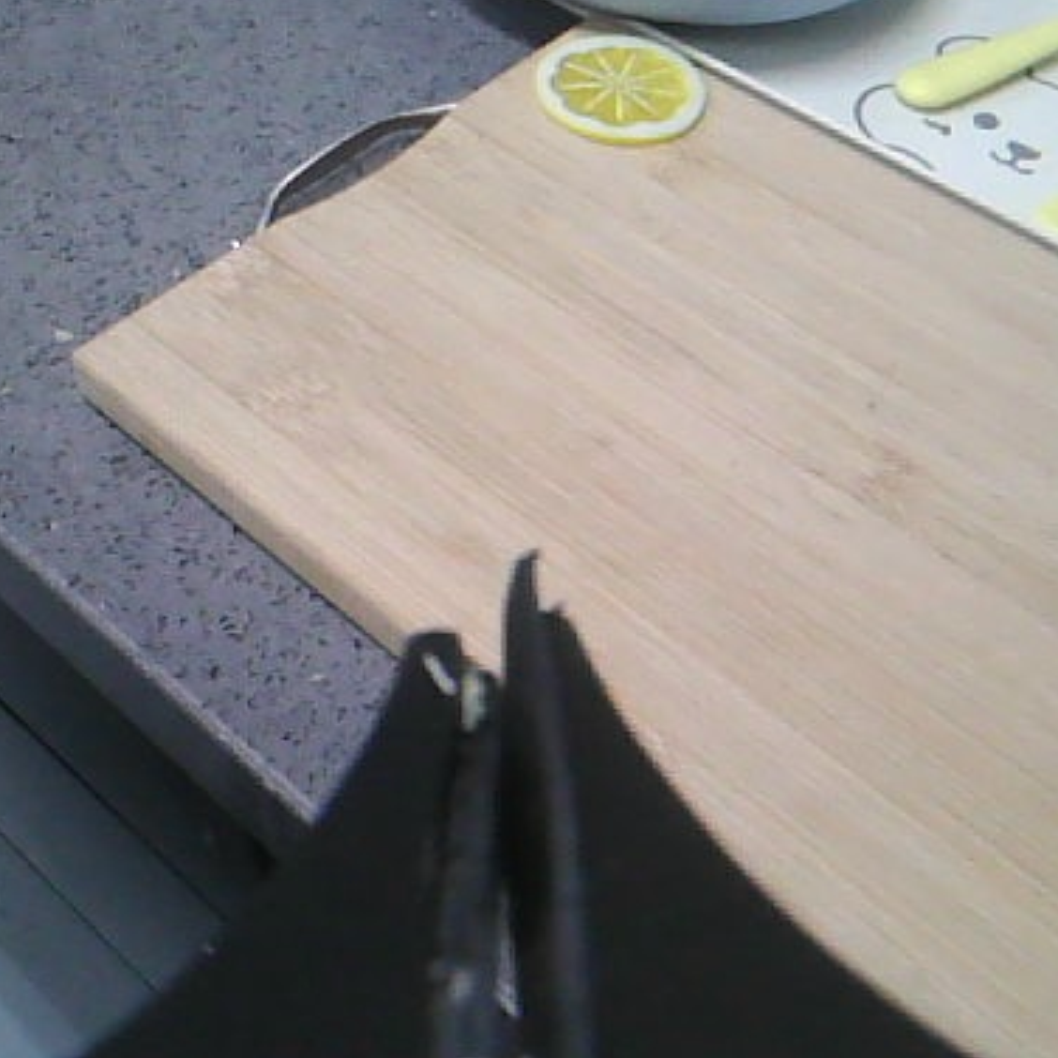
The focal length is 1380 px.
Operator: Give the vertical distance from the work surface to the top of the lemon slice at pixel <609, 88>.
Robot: 0.9 inches
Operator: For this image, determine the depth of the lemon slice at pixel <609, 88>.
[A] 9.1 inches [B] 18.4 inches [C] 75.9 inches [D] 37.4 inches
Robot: [B]
